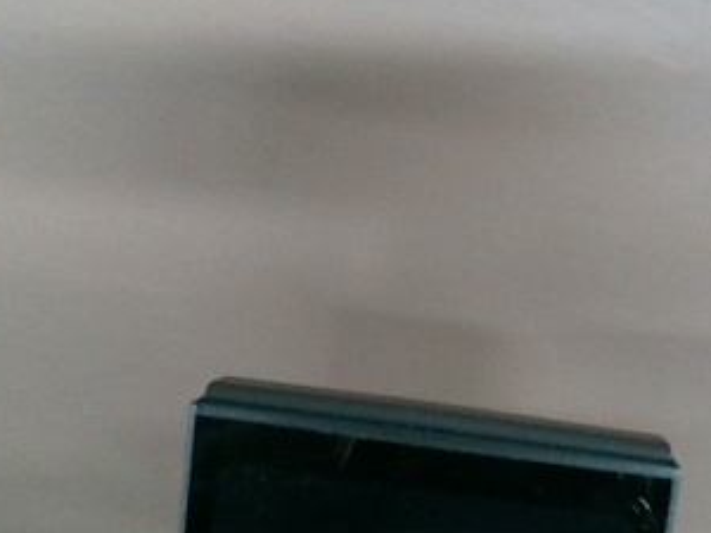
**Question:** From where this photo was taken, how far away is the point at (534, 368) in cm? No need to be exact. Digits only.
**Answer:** 21

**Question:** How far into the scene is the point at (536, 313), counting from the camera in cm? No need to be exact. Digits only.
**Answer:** 20

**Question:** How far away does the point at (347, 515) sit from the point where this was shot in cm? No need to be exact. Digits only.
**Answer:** 13

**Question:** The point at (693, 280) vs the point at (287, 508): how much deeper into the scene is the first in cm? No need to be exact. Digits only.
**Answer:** 6

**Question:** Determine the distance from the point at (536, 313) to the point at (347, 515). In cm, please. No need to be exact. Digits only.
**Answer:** 9

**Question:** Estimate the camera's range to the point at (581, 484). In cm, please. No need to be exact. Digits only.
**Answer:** 13

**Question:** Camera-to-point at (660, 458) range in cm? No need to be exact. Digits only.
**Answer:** 13

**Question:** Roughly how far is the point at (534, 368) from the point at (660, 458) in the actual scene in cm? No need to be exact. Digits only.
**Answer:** 8

